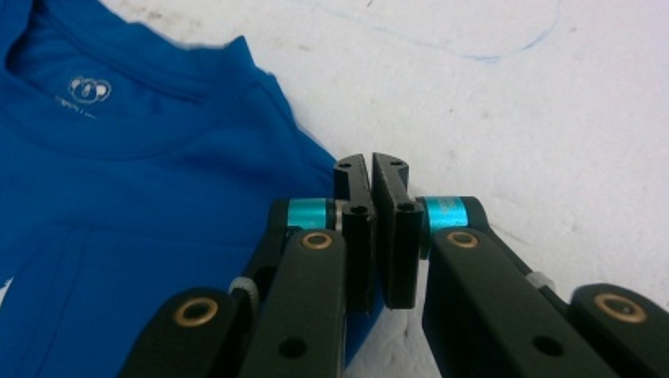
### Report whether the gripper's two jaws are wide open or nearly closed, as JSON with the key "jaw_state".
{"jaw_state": "nearly closed"}

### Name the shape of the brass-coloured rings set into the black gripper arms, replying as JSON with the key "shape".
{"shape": "round"}

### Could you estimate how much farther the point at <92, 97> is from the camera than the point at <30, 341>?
Relative to the camera, the point at <92, 97> is deeper than the point at <30, 341> by 3.8 centimetres.

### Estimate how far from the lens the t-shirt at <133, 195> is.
The z-distance from the camera to the t-shirt at <133, 195> is 11.7 centimetres.

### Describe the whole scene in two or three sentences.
A blue shirt lies on a white, slightly marked surface, with its neckline toward the upper left and a small pale logo inside the collar. A black two-fingered gripper with turquoise metallic parts and brass-coloured rings reaches in from the bottom, overlapping the edge of the shirt. The right side of the surface is mostly bare apart from some smudges and a faint blue curved line.

